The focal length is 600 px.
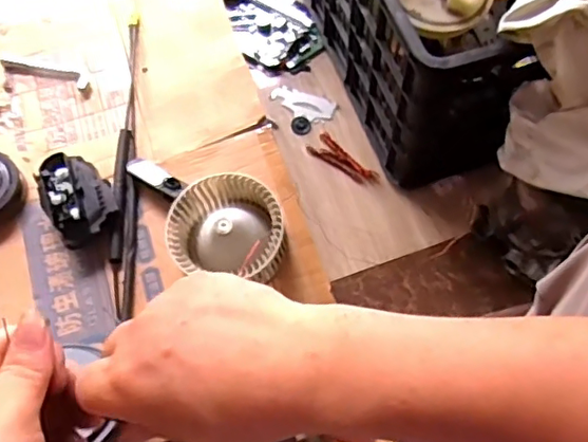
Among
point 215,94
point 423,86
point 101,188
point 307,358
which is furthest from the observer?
point 215,94

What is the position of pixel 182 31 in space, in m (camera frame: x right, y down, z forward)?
(-0.174, -0.296, 0.948)

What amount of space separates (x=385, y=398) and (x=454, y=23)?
0.52 metres

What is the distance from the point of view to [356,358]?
258 millimetres

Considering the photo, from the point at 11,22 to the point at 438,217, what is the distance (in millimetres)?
756

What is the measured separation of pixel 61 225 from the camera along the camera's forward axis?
784 mm

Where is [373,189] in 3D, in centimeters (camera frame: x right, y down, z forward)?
(11.4, -4.5, 85.9)

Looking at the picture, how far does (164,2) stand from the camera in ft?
3.21

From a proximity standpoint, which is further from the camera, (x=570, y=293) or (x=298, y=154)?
(x=298, y=154)

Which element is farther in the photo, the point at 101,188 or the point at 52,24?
the point at 52,24

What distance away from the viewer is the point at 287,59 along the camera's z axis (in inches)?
37.18

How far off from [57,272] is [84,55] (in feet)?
1.17

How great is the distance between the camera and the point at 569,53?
58.7cm

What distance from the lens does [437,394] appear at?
0.25m

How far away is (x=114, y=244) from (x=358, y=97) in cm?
40.9

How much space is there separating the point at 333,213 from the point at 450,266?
0.18 m

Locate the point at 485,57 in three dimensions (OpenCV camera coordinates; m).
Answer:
(0.194, -0.166, 0.603)

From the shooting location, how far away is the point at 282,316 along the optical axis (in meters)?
0.28

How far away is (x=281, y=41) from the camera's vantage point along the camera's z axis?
3.102ft

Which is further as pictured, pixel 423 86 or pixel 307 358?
pixel 423 86

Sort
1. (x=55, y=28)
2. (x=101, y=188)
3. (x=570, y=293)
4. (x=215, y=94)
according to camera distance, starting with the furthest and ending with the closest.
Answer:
(x=55, y=28) > (x=215, y=94) > (x=101, y=188) > (x=570, y=293)

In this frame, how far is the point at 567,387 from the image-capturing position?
0.24 metres

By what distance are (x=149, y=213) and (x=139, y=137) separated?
0.427 feet
